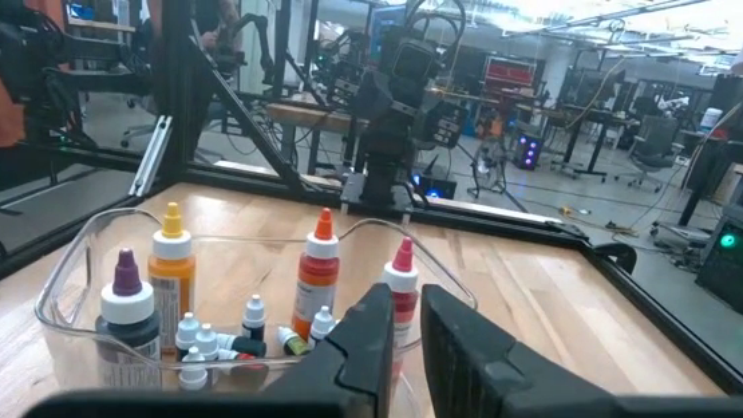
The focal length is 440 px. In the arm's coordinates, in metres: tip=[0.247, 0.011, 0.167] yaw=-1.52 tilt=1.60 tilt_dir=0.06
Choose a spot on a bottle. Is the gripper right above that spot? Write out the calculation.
Bottle: at (170, 260)
Spot straight below the gripper: below the image
Offset right in the image ≈ -0.137 m
Offset up in the image ≈ 0.197 m
Image right, in the arm's axes = (cos(yaw), sin(yaw)) = (cos(-1.52), sin(-1.52)) = (0.051, -0.999)
Image up, in the arm's axes = (-sin(yaw), cos(yaw)) = (0.999, 0.051)
Move = offset right × image right + offset up × image up = -0.137 × (0.051, -0.999) + 0.197 × (0.999, 0.051) = (0.190, 0.147) m
New position = tip + move = (0.247, 0.011) + (0.190, 0.147) = (0.437, 0.158) m
Length of the move = √(0.190² + 0.147²) = 0.240 m
Lined up (within 0.02 m)? 0.240 ≥ 0.02, so no
